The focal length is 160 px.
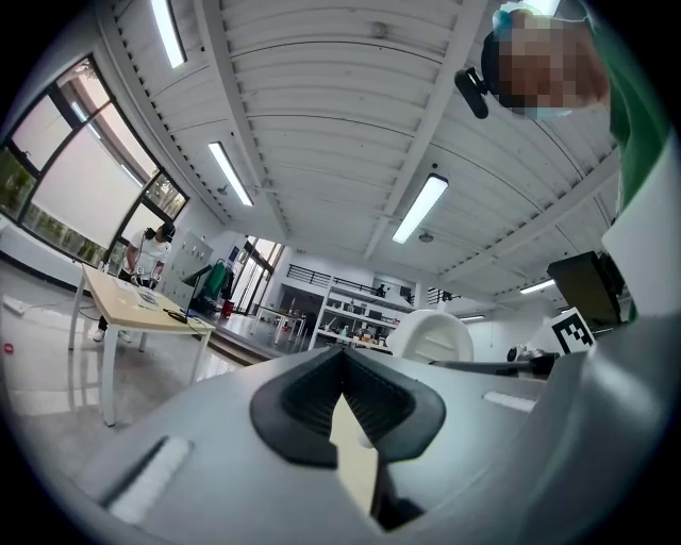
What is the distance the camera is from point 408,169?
139.0 centimetres

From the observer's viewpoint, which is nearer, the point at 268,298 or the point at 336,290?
the point at 336,290

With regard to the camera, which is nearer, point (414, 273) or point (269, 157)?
point (269, 157)

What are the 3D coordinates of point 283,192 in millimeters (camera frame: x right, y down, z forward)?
(-854, -1219, 2280)

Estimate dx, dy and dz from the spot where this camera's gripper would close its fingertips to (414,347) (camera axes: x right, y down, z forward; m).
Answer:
(0.071, 0.027, 0.037)

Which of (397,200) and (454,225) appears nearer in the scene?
(397,200)

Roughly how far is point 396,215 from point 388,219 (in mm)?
243

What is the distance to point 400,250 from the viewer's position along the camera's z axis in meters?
3.154

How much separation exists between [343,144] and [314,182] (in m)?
0.767

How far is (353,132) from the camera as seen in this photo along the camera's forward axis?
131.2 cm

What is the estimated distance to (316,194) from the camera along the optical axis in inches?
91.73

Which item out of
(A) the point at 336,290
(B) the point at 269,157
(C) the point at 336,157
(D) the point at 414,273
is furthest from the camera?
(D) the point at 414,273

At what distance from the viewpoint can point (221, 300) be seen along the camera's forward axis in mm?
4151

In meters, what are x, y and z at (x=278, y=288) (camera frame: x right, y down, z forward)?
(-2.091, 0.663, 5.344)

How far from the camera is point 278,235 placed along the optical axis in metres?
3.750

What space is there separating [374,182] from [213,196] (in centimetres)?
362.5

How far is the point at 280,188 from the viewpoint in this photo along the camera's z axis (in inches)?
94.31

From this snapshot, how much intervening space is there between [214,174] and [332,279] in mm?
3041

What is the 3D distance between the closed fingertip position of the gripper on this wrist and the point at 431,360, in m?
0.112

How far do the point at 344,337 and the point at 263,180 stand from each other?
280.7 centimetres

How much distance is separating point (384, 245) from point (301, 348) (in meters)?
3.311

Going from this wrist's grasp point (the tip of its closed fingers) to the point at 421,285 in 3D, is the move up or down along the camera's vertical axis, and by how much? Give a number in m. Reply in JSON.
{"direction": "down", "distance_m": 0.336}

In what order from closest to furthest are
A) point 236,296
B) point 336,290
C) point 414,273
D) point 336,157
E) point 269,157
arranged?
point 336,157 → point 269,157 → point 336,290 → point 414,273 → point 236,296

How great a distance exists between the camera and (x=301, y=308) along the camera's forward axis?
567.8 centimetres

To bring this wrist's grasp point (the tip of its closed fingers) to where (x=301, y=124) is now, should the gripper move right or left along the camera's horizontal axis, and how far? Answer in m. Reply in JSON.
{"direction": "left", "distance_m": 0.396}

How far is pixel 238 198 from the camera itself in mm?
2900

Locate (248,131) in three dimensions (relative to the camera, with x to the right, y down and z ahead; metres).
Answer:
(-1.077, -1.666, 1.400)
